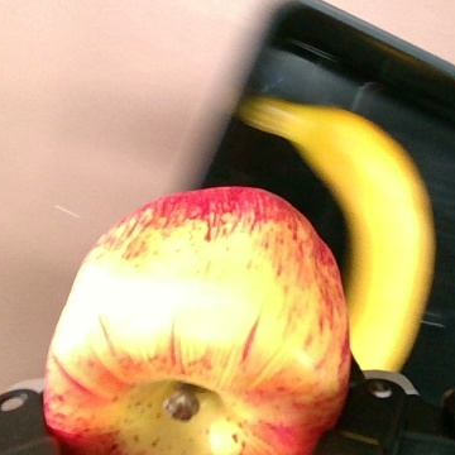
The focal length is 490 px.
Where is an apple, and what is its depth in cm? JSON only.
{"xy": [202, 341], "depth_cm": 8.7}
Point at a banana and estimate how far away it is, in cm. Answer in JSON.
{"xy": [368, 171], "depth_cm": 23.8}
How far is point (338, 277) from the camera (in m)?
0.120
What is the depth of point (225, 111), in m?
0.271
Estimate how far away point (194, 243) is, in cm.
10.2
